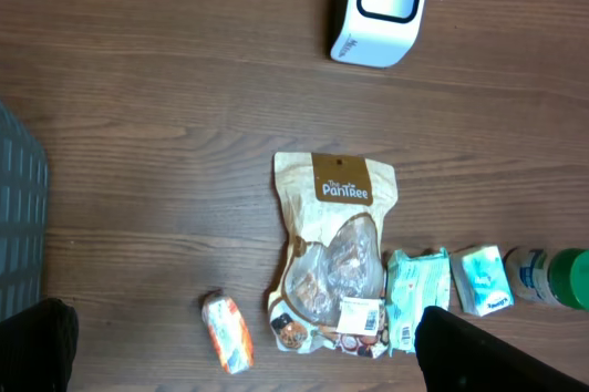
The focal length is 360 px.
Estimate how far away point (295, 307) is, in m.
0.38
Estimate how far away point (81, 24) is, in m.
0.41
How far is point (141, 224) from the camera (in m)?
0.40
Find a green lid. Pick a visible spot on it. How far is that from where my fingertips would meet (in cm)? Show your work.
Where the fingertips would meet: at (240, 320), depth ~ 9.5 cm
Green lid: at (572, 266), depth ~ 37.7 cm
Ahead = object depth - fingertip depth = 37.7 - 9.5 = 28.2 cm
Right of the fingertips ~ 35.0 cm
Down from the fingertips ~ 4.3 cm
Total distance = sqrt(ahead**2 + right**2 + down**2) = sqrt(28.2**2 + 35.0**2 + 4.3**2) = 45.2 cm
